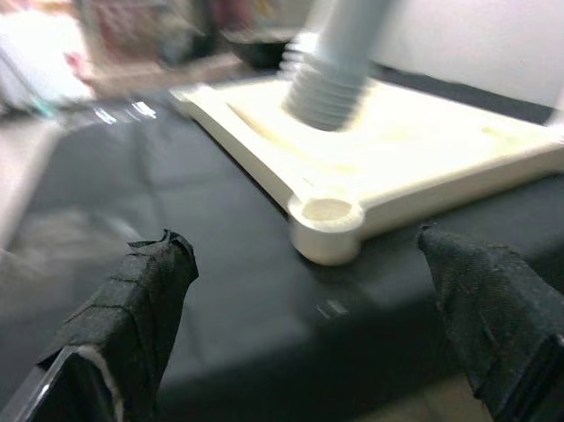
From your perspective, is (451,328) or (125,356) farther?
(451,328)

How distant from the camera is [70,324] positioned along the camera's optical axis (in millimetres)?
63

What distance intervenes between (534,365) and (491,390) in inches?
0.51

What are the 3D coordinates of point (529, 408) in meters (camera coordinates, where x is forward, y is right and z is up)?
(0.065, 0.044, -0.035)

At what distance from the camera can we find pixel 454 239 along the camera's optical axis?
92 millimetres

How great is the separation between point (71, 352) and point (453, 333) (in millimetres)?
79

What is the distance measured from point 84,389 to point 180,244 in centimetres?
4.1

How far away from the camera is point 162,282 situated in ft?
0.268

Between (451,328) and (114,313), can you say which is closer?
(114,313)

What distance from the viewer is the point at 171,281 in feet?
0.286

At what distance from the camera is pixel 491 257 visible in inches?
3.00

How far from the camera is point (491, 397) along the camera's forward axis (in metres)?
0.071

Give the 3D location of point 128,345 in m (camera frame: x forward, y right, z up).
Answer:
(0.066, -0.028, -0.024)

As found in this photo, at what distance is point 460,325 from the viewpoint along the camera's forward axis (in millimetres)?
83

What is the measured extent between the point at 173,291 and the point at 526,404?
0.245 feet

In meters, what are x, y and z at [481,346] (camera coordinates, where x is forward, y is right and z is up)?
(0.076, 0.041, -0.028)

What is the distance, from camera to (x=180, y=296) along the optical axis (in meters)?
0.092

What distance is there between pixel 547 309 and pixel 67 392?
0.080 m

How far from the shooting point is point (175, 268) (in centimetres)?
9.0
